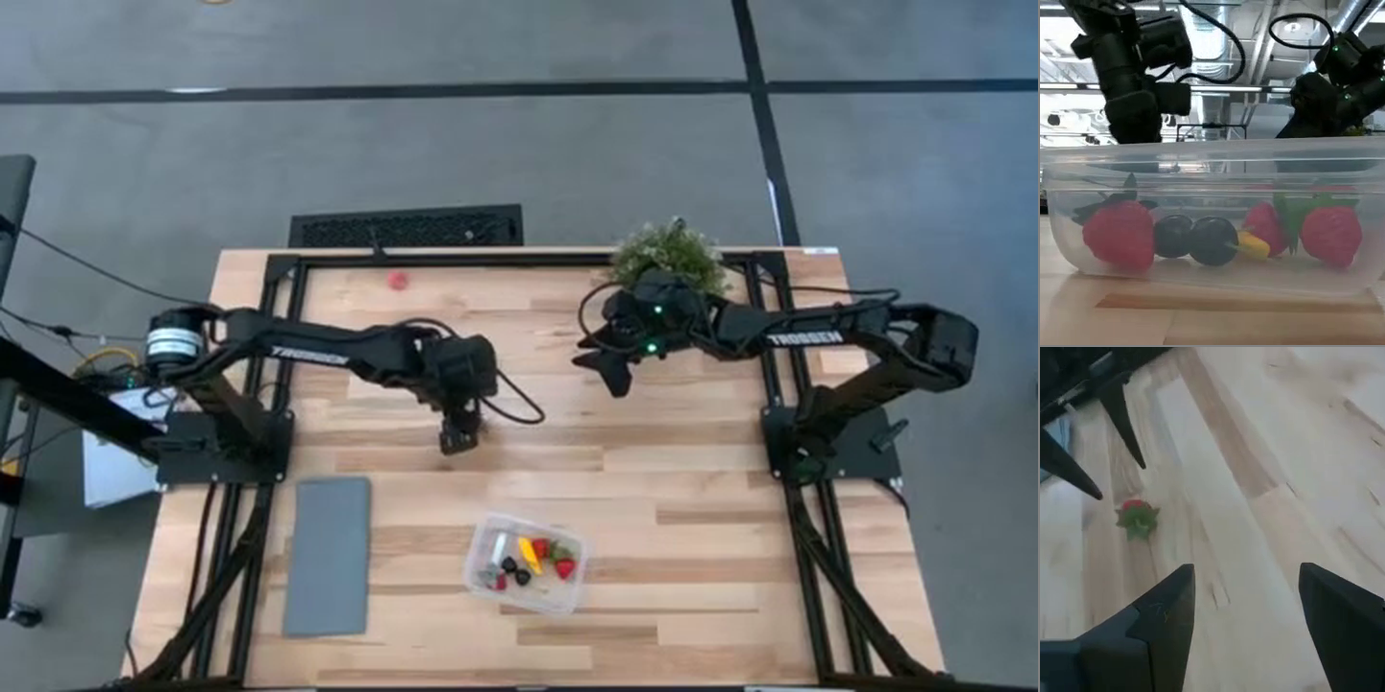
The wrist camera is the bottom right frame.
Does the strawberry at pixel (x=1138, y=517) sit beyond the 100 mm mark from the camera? yes
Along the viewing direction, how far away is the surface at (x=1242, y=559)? Approximately 247 mm.
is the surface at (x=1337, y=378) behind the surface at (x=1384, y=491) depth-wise yes
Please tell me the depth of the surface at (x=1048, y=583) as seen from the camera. Looks like 320 mm.
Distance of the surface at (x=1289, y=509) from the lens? The surface at (x=1289, y=509) sits about 254 mm away.
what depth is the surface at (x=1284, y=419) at Its depth is about 316 mm.
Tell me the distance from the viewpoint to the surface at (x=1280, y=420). It's about 318 mm away.
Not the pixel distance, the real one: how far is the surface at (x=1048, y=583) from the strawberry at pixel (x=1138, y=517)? ~126 mm
